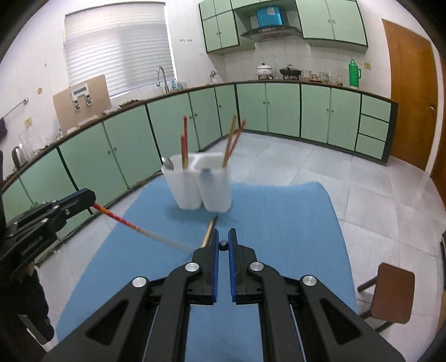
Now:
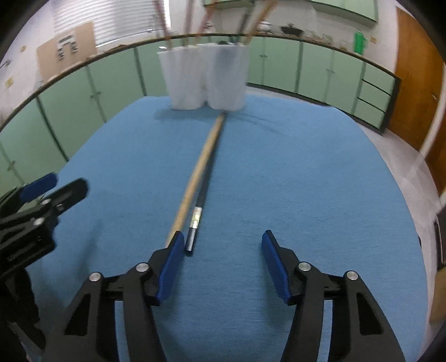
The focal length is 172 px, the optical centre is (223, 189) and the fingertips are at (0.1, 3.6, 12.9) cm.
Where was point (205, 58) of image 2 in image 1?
[197, 179]
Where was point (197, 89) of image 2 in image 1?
[196, 196]
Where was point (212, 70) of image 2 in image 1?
[203, 189]
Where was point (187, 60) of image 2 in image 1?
[185, 179]
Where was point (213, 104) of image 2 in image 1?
[207, 208]
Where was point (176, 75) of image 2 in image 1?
[178, 188]
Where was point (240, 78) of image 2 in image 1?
[224, 191]
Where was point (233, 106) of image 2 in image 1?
[222, 208]
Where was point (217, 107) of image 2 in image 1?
[210, 210]
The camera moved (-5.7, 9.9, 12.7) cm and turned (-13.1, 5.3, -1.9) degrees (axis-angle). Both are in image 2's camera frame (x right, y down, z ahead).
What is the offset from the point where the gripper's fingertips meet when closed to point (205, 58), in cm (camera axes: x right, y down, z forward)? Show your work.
In image 1: (197, 179)
Lens distortion: too large to triangulate
Depth by eye ≈ 20.6 cm
Right of the camera ≈ -2.7 cm
Down from the camera ≈ -20.1 cm
From the fingertips = (right, down, depth) - fingertips = (-2.7, -20.1, 20.6) - (0.1, 3.6, 12.9) = (-2.8, -23.7, 7.7) cm
Between the fingers? no
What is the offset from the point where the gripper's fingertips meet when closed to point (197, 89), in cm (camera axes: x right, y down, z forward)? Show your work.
In image 1: (196, 196)
Lens distortion: too large to triangulate
Depth by eye ≈ 26.2 cm
Right of the camera ≈ -4.4 cm
Down from the camera ≈ -17.6 cm
From the fingertips = (right, down, depth) - fingertips = (-4.4, -17.6, 26.2) - (0.1, 3.6, 12.9) = (-4.5, -21.2, 13.3) cm
Between the fingers? no
